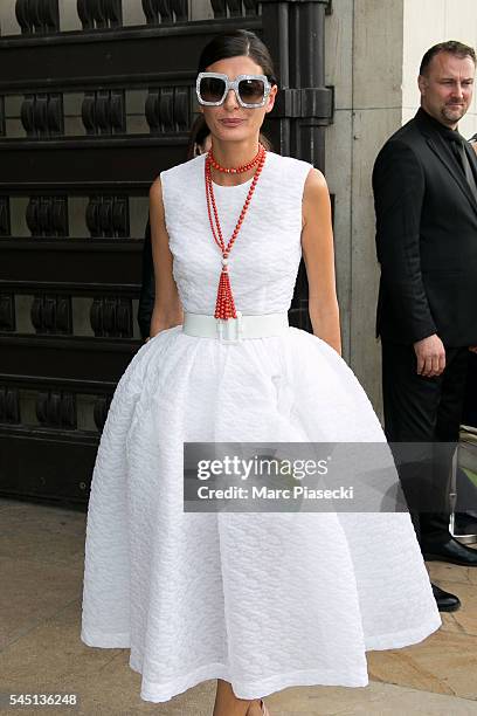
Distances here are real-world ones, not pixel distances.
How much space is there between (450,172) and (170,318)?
1.73 metres

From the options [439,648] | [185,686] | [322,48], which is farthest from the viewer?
[322,48]

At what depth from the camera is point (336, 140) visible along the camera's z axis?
5.15 m

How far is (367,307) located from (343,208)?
19.2 inches

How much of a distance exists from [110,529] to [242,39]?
4.67 feet

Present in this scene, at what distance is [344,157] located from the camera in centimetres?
514

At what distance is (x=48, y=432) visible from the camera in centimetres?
582

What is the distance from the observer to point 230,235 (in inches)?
116

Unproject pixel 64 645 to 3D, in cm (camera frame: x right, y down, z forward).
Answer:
(-67, 111, 416)

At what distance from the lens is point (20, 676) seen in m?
3.87

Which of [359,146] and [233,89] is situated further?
[359,146]

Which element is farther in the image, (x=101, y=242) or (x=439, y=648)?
(x=101, y=242)

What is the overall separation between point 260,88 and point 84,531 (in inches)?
124

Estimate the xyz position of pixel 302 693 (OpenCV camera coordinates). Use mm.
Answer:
(220, 1159, 3736)

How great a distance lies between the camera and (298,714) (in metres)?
3.59

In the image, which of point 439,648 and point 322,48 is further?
point 322,48

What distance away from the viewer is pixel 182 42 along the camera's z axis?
5168 mm

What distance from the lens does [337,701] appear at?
3.67 metres

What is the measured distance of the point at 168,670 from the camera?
2.83 metres

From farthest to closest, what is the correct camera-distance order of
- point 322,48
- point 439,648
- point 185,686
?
point 322,48
point 439,648
point 185,686

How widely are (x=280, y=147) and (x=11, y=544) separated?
2.33 meters

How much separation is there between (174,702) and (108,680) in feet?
1.02

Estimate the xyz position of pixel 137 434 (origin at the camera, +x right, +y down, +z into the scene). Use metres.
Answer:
(-0.28, 0.21, 2.94)
